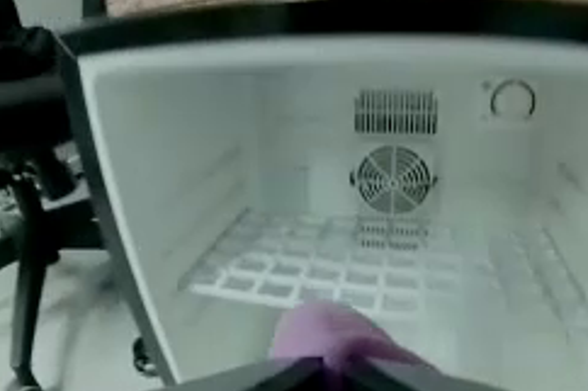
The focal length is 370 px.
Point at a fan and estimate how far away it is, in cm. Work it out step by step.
Pixel: (392, 180)
Edge pixels: (368, 205), (420, 154)
Size in the image = sqrt((420 - 368)^2 + (205 - 154)^2) = 73 px
Physical size ≈ 8.4 cm
Depth = focal length * physical size / size in the image = 370 * 8.4 / 73 = 42.6 cm
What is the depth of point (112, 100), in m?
0.227
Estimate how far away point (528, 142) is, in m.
0.363
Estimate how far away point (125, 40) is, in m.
0.183
